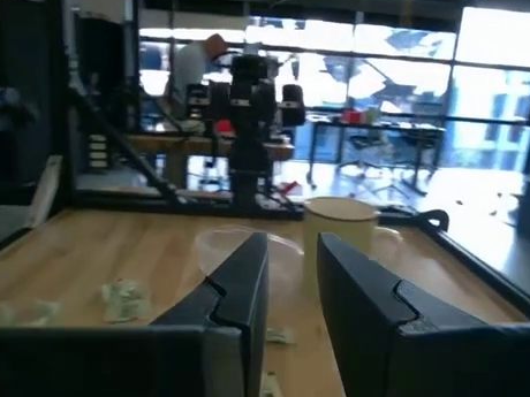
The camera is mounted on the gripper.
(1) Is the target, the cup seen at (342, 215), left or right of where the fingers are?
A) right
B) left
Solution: A
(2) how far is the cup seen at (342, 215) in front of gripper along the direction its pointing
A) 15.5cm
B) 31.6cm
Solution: B
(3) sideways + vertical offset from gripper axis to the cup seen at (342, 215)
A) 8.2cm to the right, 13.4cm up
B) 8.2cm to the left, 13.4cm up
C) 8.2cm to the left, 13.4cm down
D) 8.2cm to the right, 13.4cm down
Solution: D
